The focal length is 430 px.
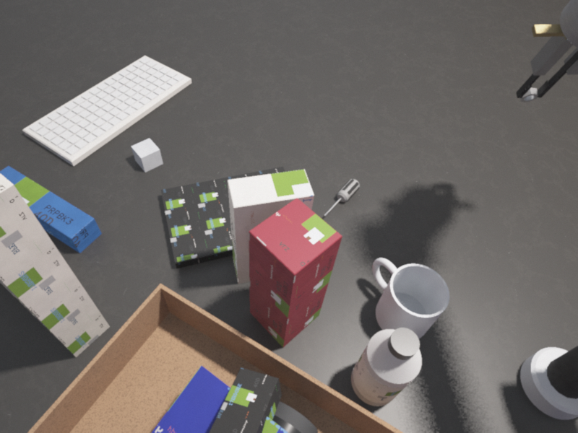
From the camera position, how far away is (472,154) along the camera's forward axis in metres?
0.825

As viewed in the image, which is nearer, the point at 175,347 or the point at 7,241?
the point at 7,241

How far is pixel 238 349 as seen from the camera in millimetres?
541

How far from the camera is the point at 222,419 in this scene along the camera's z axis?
0.425m

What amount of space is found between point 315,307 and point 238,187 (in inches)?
7.34

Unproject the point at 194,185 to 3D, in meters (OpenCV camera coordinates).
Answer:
(-0.156, -0.052, 0.711)

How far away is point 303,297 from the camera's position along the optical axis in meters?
0.486

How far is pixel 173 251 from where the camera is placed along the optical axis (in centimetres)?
63.2

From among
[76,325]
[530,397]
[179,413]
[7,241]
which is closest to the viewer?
[7,241]

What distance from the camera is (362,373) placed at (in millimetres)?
500

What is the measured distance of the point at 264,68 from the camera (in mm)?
947

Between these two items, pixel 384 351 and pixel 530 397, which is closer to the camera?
pixel 384 351

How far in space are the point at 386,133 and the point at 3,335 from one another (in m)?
0.709

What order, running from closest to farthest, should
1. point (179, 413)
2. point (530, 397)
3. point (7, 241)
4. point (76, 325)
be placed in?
1. point (7, 241)
2. point (179, 413)
3. point (76, 325)
4. point (530, 397)

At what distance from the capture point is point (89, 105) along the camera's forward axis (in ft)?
2.664

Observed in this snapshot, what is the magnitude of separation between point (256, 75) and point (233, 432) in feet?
2.395

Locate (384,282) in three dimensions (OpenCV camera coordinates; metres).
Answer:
(0.136, 0.095, 0.615)

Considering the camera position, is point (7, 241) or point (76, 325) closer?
point (7, 241)

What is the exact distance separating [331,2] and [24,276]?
1039 mm

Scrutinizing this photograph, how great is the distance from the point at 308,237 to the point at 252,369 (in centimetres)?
21.7

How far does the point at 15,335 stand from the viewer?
559 millimetres

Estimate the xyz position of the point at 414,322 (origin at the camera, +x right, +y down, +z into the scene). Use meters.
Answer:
(0.158, 0.134, 0.540)

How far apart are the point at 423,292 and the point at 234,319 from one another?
26.7 centimetres
